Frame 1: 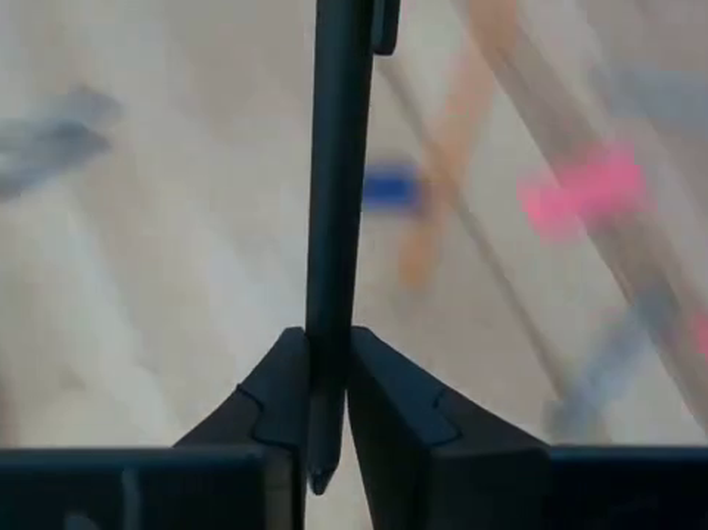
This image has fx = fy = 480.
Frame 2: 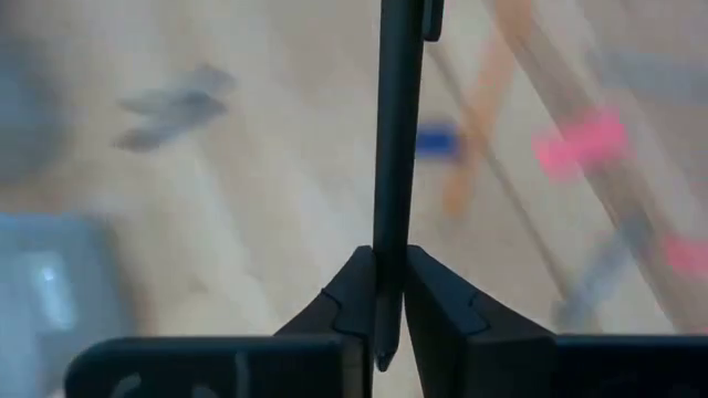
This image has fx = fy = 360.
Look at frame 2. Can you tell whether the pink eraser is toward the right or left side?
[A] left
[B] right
[B]
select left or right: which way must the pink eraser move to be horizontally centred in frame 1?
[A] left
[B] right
[A]
